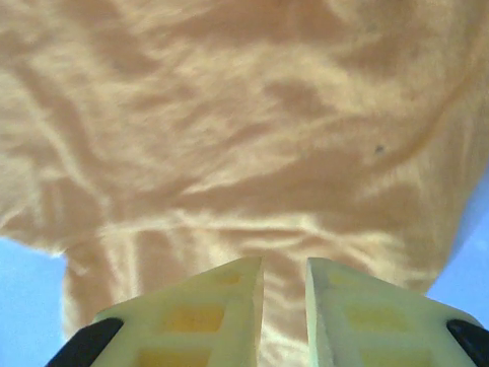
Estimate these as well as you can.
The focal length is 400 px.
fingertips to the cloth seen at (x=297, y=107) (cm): 7.8
